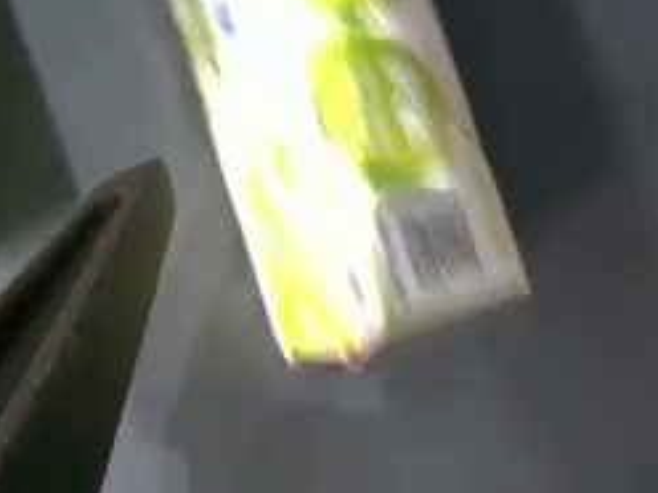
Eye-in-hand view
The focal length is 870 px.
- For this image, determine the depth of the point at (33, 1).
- Close to 218 millimetres.
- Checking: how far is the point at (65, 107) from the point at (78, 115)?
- That's roughly 3 millimetres.
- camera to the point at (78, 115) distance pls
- Its depth is about 216 millimetres.
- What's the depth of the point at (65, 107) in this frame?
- Looks like 216 millimetres.
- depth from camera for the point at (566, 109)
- Depth: 257 millimetres.
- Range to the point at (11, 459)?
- Roughly 82 millimetres from the viewpoint.
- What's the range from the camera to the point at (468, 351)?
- It's roughly 233 millimetres from the lens.
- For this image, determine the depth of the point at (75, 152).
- 214 millimetres, roughly.
